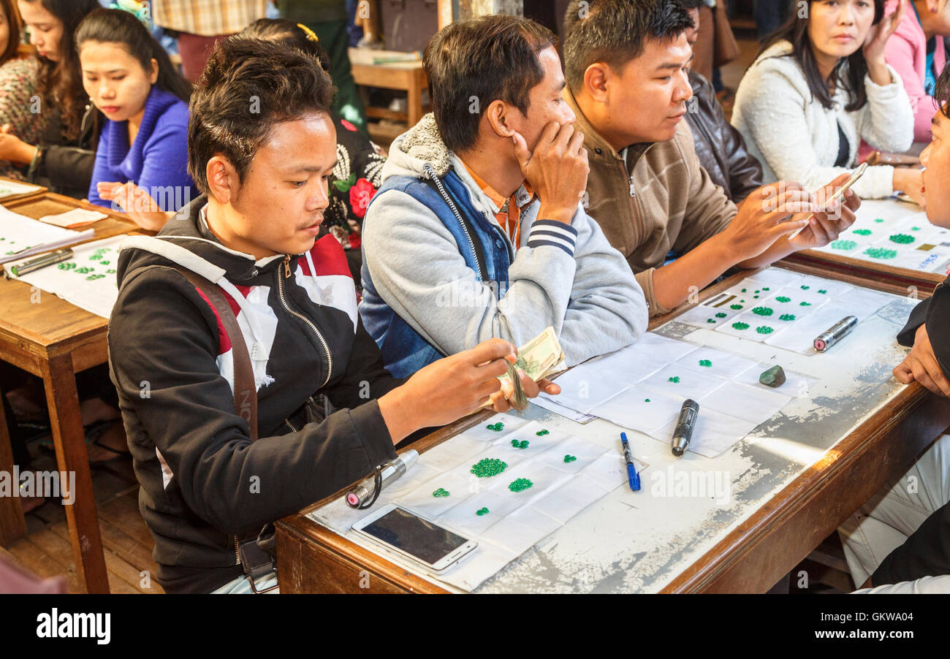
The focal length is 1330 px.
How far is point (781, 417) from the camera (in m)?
1.974
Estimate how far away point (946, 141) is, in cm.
219.5
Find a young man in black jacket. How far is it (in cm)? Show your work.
Location: (276, 329)
Endpoints: (242, 588), (269, 44)
Span in the image = √((269 - 242)² + (588 - 44)²) = 545 px
Physical span ≈ 77.2 cm
Depth = focal length · physical span / span in the image = 1330 · 77.2 / 545 = 188.4 cm
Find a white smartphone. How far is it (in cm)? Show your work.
Location: (415, 538)
Endpoints: (360, 519), (468, 554)
Span in the image = √((468 - 360)² + (554 - 519)²) = 114 px
Physical span ≈ 14.4 cm
Depth = focal length · physical span / span in the image = 1330 · 14.4 / 114 = 168.0 cm
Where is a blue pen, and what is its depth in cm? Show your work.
Location: (630, 465)
Endpoints: (622, 432), (636, 491)
Span in the image = √((636 - 622)² + (491 - 432)²) = 61 px
Physical span ≈ 8.2 cm
Depth = focal length · physical span / span in the image = 1330 · 8.2 / 61 = 178.8 cm
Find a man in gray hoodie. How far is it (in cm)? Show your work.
Location: (490, 212)
Endpoints: (487, 16), (496, 335)
Span in the image = √((496 - 487)² + (335 - 16)²) = 319 px
Physical span ≈ 52.1 cm
Depth = focal length · physical span / span in the image = 1330 · 52.1 / 319 = 217.2 cm
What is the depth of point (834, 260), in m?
2.613
